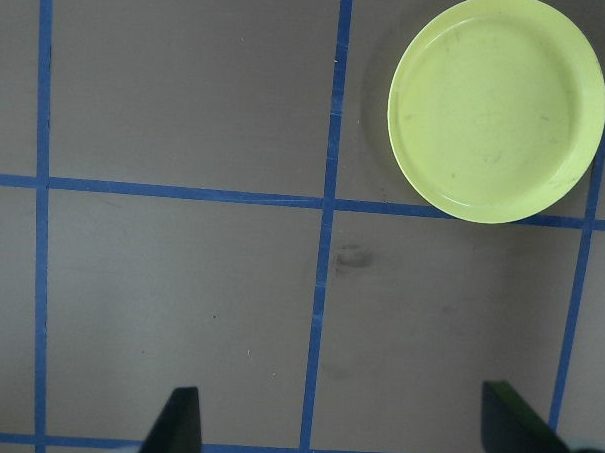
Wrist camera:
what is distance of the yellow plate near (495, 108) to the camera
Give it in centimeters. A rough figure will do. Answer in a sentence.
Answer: From where the picture was taken, the yellow plate near (495, 108) is about 39 centimeters away.
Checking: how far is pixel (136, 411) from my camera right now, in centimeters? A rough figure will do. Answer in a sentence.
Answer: From the viewpoint of this photo, pixel (136, 411) is 43 centimeters away.
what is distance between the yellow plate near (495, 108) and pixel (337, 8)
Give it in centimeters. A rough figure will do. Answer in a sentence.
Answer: The Euclidean distance from the yellow plate near (495, 108) to pixel (337, 8) measures 16 centimeters.
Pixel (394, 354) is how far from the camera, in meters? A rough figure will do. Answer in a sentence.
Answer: Pixel (394, 354) lies at roughly 0.43 meters from the camera.
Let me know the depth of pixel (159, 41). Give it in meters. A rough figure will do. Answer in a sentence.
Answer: The depth of pixel (159, 41) is 0.38 meters.
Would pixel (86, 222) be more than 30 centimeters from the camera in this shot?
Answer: yes
